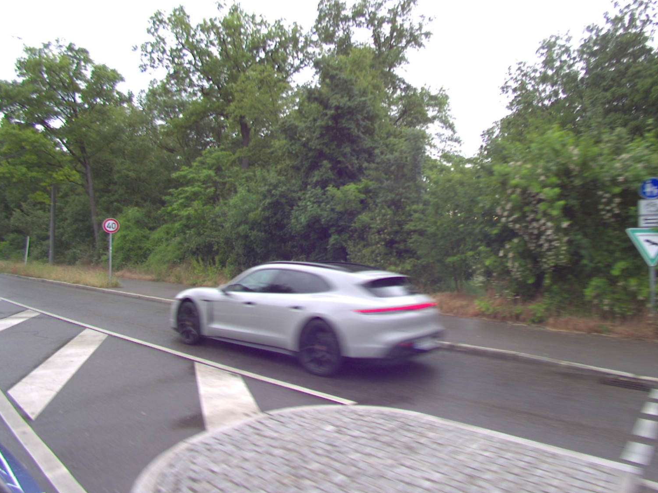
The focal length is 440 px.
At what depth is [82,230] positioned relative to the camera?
135ft

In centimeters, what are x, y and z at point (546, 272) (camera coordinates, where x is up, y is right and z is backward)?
(-62, 528, -1037)

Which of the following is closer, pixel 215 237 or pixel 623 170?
pixel 623 170

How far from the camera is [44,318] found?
32.9 ft

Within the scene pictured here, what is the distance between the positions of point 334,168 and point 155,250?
17633 millimetres

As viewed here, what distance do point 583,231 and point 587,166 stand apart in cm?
148

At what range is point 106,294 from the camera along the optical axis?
54.5ft

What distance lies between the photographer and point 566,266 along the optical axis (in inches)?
423

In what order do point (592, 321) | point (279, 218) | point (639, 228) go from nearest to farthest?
point (639, 228) → point (592, 321) → point (279, 218)

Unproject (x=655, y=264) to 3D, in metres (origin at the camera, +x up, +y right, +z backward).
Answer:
(-0.36, 6.70, -8.67)

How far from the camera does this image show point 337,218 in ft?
54.6

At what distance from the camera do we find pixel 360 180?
17.8 metres

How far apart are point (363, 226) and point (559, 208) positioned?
867cm

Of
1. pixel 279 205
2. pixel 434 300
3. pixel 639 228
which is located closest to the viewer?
pixel 434 300

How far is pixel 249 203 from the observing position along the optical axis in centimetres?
2154

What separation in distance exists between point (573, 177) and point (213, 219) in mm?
18243

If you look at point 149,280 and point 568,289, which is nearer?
point 568,289

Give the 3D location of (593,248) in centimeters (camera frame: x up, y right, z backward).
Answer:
(-4, 579, -929)

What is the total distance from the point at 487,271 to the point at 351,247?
555 centimetres

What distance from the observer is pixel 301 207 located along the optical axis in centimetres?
1699

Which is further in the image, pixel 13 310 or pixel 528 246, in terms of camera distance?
pixel 13 310

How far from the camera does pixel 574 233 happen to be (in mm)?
9636

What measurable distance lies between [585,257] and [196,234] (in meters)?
19.3
